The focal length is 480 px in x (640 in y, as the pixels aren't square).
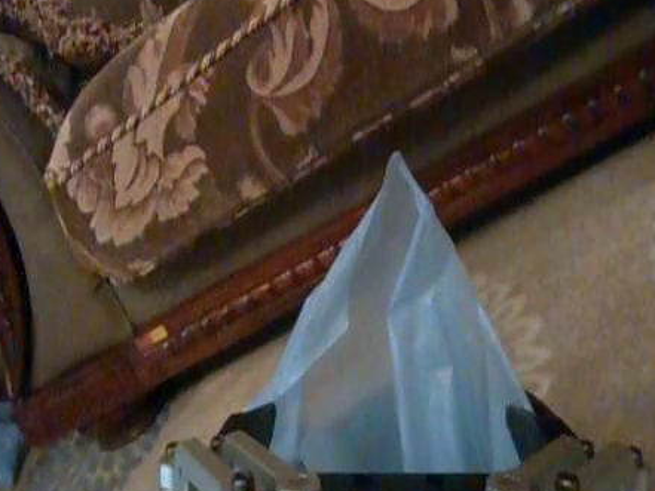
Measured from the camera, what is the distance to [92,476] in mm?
948

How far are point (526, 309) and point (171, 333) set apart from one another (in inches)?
23.22

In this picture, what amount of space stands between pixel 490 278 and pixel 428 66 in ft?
1.009

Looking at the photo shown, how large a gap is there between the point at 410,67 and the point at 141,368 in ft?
1.992

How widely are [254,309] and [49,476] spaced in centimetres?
54.8

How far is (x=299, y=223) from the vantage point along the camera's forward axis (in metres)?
0.804

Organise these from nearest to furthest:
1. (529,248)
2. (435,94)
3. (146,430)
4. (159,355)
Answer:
1. (435,94)
2. (529,248)
3. (159,355)
4. (146,430)

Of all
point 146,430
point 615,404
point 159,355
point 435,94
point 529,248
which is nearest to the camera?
point 615,404

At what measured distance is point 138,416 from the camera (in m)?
0.962

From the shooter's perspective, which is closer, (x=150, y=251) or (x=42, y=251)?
(x=150, y=251)

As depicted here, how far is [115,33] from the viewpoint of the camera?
759 millimetres

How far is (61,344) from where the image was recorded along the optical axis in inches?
33.82

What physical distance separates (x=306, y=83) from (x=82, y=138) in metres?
0.313

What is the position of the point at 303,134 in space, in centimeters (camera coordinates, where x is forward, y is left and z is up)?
(65.1, 3.0, 11.2)

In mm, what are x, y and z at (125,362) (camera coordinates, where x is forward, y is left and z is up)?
(874, 355, -156)

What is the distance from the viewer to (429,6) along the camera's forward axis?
0.600m

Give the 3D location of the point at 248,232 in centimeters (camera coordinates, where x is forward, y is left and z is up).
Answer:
(80.0, 12.7, 1.6)

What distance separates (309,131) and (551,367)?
399 millimetres

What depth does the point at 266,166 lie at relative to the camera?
2.186ft

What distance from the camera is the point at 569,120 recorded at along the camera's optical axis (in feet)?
2.408

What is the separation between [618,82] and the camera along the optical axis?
71.9cm

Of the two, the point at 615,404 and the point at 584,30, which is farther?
the point at 584,30

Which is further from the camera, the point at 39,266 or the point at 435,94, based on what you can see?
the point at 39,266
